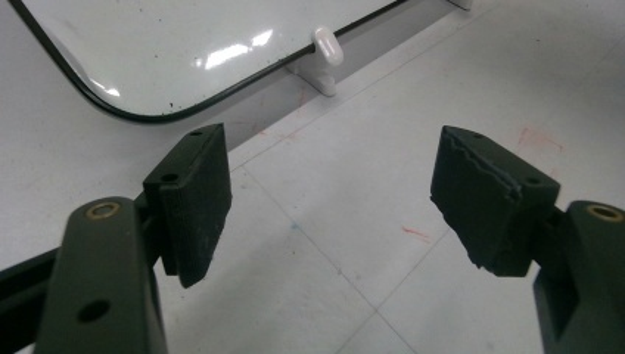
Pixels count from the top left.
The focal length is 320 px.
Checking: how far is the small white clip at (327, 46) from my camera right now, in cm? Format: JSON
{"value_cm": 17.0}
For this photo, is point (336, 87) or point (280, 223) closer to the camera? Format: JSON
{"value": "point (280, 223)"}
So how far away from us is point (295, 323) in this picture, in cm? Format: JSON
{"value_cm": 12.6}
7.4 centimeters — is point (575, 198) closer than that to the camera? Format: JSON
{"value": false}
The small white clip at (327, 46) and point (295, 323): distance, in cm? Format: JSON
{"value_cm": 13.6}
How far is it from point (280, 223) over to point (43, 21), in cm? Format: JSON
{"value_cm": 11.6}
Is point (43, 21) less than 5 centimeters away from where the picture was taken? Format: JSON
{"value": false}
If I'm looking through this camera, how far away is point (507, 67), in cm? Format: JSON
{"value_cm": 23.4}
